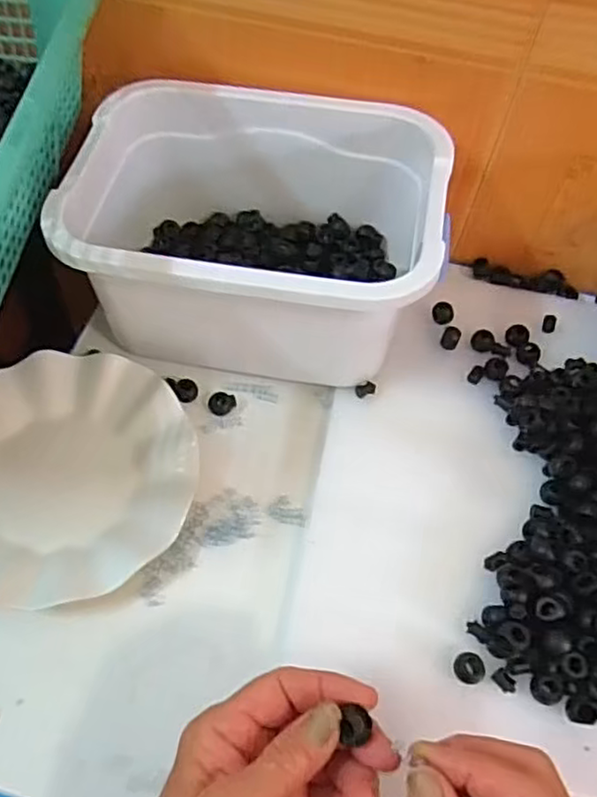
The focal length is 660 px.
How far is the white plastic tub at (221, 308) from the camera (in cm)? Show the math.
Opposite edges: (40, 228), (446, 228)
Physical span ≈ 29.4 cm
Apparent span = 446 - 40 = 406 px
Depth = focal length * physical span / apparent span = 660 * 29.4 / 406 = 47.8 cm
